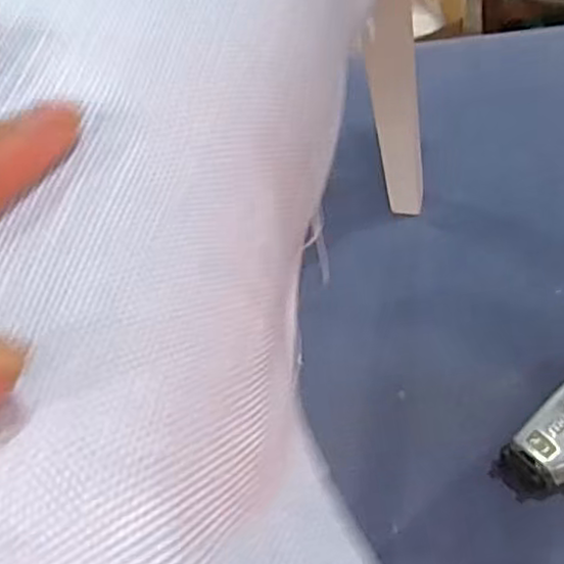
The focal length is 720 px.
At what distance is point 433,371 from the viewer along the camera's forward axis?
67.2cm

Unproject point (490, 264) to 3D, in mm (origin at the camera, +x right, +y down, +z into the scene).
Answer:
(223, -18, 731)

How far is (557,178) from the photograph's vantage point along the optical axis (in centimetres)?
74.9

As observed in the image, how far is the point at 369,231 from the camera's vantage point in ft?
2.50

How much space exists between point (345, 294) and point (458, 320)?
0.12 metres

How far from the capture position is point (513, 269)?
2.358 ft

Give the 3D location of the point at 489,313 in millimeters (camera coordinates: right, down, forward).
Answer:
(213, 32, 701)

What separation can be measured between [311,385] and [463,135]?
335mm

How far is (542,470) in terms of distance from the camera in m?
0.56

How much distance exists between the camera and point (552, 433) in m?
0.57

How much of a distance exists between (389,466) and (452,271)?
0.729ft

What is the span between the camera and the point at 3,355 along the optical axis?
0.508 feet

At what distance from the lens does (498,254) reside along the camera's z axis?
733 mm

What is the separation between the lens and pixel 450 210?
76.7cm

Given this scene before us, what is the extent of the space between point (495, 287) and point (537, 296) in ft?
0.15

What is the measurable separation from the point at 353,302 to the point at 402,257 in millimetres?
72

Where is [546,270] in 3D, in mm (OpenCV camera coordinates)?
(275, -12, 705)
